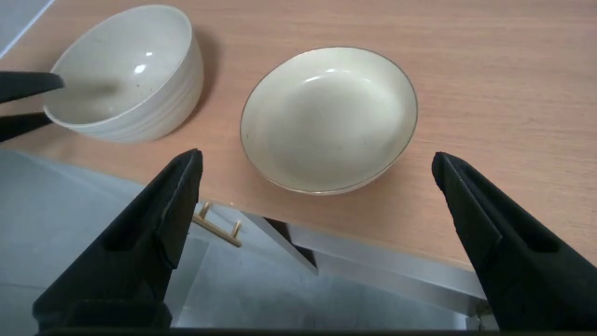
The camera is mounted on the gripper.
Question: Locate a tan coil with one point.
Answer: Not in view.

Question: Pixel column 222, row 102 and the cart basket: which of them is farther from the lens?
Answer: Not in view.

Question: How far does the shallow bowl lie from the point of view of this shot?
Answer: Roughly 295 millimeters.

